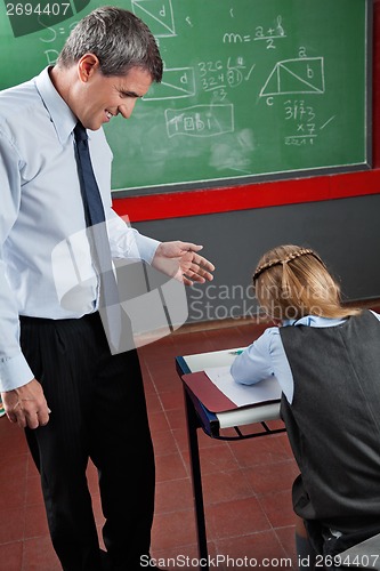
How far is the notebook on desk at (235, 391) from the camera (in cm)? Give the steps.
Edges: (194, 395), (275, 379)
True size ≈ 21.4 cm
Apparent size = sqrt((275 - 194)^2 + (395 - 379)^2) = 83 px
Focal length ≈ 630 px
Distance = focal length * true size / apparent size = 630 * 21.4 / 83 = 162.4 cm
